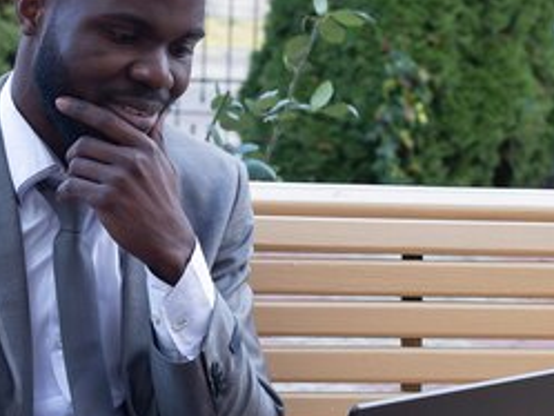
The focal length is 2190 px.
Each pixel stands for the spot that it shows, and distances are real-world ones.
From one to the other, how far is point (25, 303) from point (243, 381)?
1.05 feet

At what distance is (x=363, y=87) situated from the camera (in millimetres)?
11112

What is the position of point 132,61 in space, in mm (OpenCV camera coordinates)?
(-192, -195, 2911)

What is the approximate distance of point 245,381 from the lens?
301 cm

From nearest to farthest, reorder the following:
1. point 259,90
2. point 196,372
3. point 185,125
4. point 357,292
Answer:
point 196,372
point 357,292
point 259,90
point 185,125

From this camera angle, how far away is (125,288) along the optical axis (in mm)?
3081

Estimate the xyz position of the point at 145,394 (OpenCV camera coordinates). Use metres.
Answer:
(-0.19, 0.26, 3.10)

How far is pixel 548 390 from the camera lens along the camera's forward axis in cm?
275

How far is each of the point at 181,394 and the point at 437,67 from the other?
331 inches

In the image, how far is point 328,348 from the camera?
3458 millimetres

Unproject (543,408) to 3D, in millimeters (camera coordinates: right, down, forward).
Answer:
(335, 251, 2769)

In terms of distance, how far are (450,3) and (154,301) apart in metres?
8.39

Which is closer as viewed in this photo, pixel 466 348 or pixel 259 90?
pixel 466 348

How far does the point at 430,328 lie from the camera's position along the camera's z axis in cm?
354

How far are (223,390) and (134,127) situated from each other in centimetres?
38

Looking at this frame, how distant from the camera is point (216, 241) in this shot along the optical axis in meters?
3.15

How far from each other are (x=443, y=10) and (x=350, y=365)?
789cm

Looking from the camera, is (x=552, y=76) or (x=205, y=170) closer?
(x=205, y=170)

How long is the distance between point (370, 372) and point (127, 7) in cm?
86

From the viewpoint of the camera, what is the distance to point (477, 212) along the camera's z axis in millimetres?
3543

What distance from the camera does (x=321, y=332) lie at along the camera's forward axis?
11.5 feet

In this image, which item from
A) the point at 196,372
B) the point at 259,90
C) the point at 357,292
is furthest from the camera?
the point at 259,90

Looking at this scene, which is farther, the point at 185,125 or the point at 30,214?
the point at 185,125
